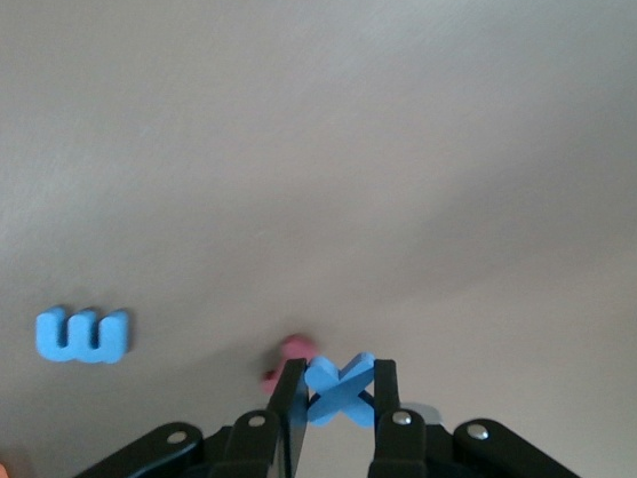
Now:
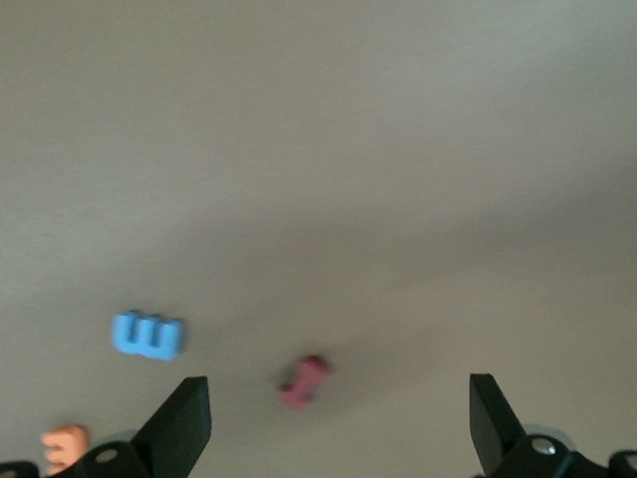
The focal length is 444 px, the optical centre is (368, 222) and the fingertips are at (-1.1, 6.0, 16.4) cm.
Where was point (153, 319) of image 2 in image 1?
[87, 314]
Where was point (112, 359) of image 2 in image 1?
[39, 371]
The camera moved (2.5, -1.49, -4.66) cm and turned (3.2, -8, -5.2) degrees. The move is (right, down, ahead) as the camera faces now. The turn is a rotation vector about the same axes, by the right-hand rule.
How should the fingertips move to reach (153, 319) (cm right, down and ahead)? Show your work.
Match in image 1: (87, 314)
Lens distortion: small
Without the rotation = (87, 314) rotated by (-3.2, 8, 5.2) degrees = (157, 311)
Parallax in y = 311 - 319 = -8 px, too small to triangulate
Estimated depth ~ 26.6 cm
Right of the camera = (x - centre x) * depth / focal length = (153 - 368) * 26.6 / 444 = -12.9 cm
Down from the camera = (y - centre y) * depth / focal length = (319 - 222) * 26.6 / 444 = 5.8 cm
From the fingertips = (right, down, depth) - fingertips = (-12.9, 5.8, 26.6) - (-1.1, 6.0, 16.4) = (-11.8, -0.2, 10.2) cm
Between the fingers? no
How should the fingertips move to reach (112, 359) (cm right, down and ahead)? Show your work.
Match in image 1: (39, 371)
Lens distortion: small
Without the rotation = (39, 371) rotated by (-3.2, 8, 5.2) degrees = (110, 359)
Parallax in x = 110 - 112 = -2 px, too small to triangulate
Estimated depth ~ 27.6 cm
Right of the camera ~ -16.1 cm
Down from the camera ~ 8.6 cm
From the fingertips = (right, down, depth) - fingertips = (-16.1, 8.6, 27.6) - (-1.1, 6.0, 16.4) = (-15.0, 2.6, 11.2) cm
Between the fingers? no
